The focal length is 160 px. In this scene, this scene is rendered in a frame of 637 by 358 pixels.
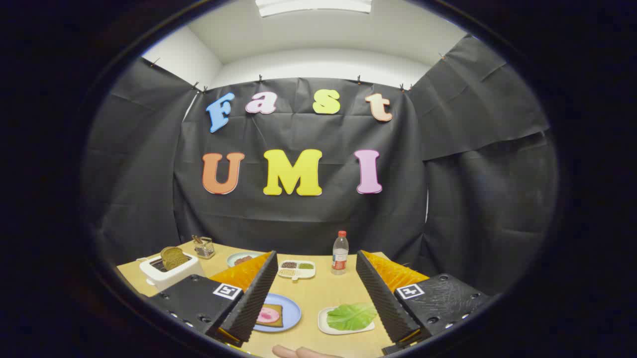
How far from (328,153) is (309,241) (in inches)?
24.48

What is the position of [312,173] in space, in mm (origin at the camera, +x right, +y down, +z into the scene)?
(-61, -63, 941)

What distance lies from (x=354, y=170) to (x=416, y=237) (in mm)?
671

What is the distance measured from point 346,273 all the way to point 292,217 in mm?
475

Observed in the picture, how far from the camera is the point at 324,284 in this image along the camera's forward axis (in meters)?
0.49

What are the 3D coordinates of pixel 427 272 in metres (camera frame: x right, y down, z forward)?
(0.692, 0.684, 0.711)

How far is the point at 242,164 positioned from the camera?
0.91 m

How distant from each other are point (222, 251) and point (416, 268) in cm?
125.3

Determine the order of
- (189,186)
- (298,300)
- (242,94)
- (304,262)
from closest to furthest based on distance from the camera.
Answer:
(298,300)
(304,262)
(189,186)
(242,94)

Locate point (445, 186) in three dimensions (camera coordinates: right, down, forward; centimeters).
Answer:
(72.3, 2.4, 74.1)

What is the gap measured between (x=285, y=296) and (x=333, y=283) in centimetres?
19.9

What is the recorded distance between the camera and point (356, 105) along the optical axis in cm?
99.0

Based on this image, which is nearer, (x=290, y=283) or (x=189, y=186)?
(x=290, y=283)

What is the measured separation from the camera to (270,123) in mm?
940

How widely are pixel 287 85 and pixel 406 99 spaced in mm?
936

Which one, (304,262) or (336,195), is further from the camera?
(336,195)

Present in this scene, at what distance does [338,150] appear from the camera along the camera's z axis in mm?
965

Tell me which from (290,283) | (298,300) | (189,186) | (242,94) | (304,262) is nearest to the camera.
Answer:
(298,300)

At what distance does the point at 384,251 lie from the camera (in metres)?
0.92

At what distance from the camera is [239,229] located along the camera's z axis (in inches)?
33.51

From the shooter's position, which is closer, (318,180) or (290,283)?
(290,283)

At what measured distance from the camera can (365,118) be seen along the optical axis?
0.97 m

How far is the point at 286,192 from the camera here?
3.018 feet
